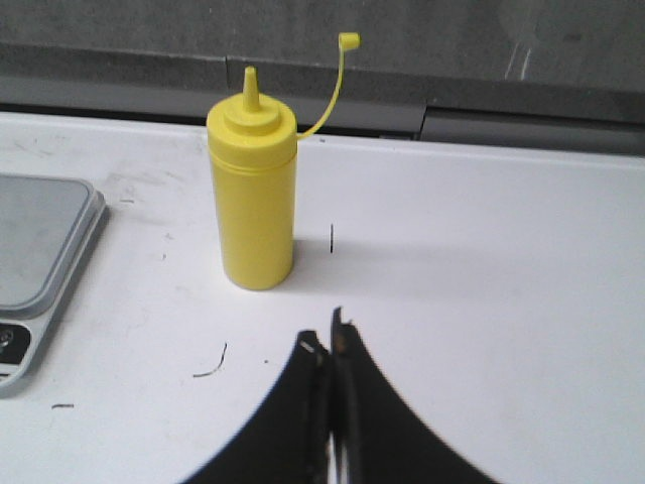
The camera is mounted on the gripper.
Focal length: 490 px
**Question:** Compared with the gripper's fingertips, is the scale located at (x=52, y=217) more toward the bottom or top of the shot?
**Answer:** Top.

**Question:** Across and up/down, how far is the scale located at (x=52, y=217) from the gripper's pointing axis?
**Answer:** Left by 23.6 cm, then down by 7.0 cm.

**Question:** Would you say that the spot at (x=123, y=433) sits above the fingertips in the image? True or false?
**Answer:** False.

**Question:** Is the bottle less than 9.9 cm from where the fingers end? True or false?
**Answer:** False.

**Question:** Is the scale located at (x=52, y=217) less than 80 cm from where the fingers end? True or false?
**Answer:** True.

